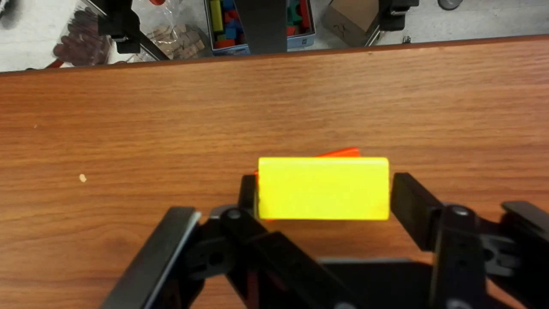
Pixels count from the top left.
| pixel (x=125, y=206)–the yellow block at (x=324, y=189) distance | 13.9 cm |
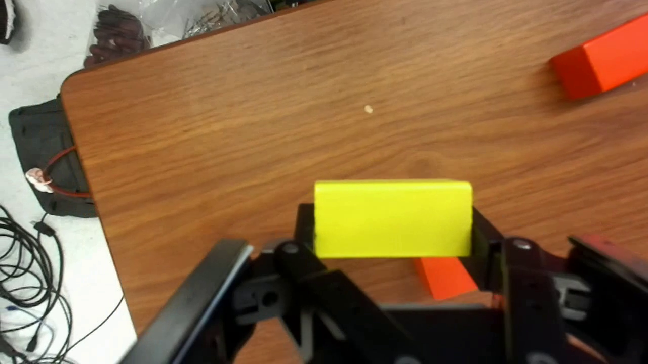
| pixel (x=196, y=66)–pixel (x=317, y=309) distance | 19.8 cm |
